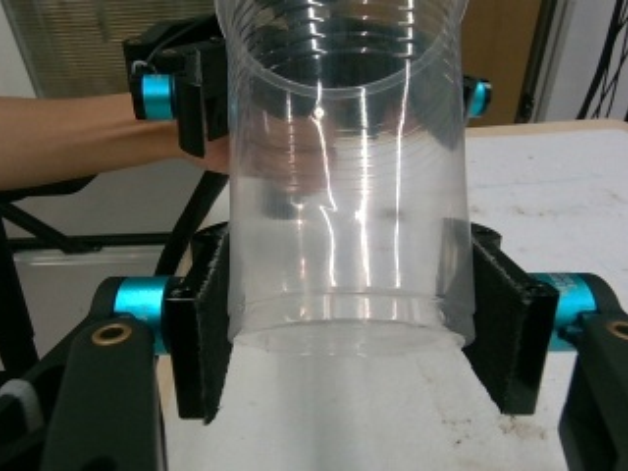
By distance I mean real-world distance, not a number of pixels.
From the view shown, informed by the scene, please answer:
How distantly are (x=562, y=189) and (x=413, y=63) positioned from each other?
40.2 cm

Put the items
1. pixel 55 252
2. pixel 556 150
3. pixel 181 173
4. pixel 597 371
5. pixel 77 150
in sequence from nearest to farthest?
pixel 597 371
pixel 77 150
pixel 556 150
pixel 55 252
pixel 181 173

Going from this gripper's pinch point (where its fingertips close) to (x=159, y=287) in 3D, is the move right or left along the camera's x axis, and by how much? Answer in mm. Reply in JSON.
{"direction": "left", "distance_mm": 32}

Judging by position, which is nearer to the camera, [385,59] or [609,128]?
[385,59]

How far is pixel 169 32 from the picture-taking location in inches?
6.92

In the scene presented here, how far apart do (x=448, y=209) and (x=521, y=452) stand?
0.172 m

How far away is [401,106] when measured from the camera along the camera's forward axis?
0.081m

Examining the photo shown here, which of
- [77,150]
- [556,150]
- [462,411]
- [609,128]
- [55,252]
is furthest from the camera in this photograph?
[55,252]

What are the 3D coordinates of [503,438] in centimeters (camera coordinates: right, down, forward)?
(9.0, 9.7, 20.6)

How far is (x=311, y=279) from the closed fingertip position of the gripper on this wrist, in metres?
0.038

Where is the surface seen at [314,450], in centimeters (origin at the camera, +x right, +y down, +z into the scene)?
(0.0, 10.3, 20.3)

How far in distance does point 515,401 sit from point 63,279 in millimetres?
1504

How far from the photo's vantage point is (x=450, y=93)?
0.088m

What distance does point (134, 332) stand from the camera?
66 mm

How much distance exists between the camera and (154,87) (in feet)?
0.472

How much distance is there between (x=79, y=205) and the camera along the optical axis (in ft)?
5.705

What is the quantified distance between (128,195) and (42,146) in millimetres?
1603

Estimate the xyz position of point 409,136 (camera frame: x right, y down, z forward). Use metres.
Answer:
(0.018, -0.018, 0.080)

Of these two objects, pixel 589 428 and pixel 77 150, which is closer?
pixel 589 428

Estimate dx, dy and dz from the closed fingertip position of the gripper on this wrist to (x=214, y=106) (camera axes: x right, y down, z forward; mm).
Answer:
(-48, -63, 73)

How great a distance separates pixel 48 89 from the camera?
2258 millimetres

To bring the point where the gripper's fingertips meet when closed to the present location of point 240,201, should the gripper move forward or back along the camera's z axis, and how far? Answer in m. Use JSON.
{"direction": "back", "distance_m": 0.028}

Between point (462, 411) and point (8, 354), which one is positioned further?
point (8, 354)

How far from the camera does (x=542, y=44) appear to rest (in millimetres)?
1884

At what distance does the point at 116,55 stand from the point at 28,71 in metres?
0.499

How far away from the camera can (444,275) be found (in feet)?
0.262
